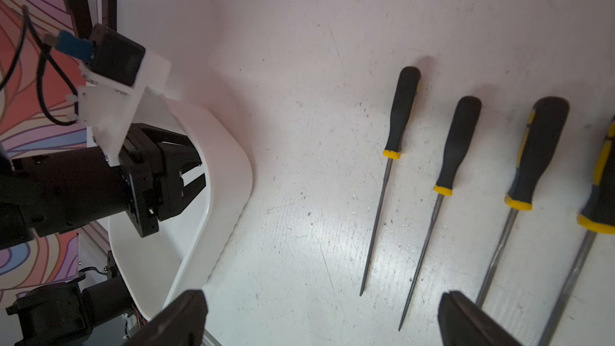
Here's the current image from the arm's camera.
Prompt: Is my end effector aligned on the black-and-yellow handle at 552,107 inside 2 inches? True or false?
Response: False.

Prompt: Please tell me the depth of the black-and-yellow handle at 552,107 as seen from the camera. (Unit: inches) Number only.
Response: 5.2

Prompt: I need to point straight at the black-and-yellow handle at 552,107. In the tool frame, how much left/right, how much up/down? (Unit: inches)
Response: 4.8 right, 2.2 up

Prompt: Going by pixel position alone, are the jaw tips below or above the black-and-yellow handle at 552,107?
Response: Below.

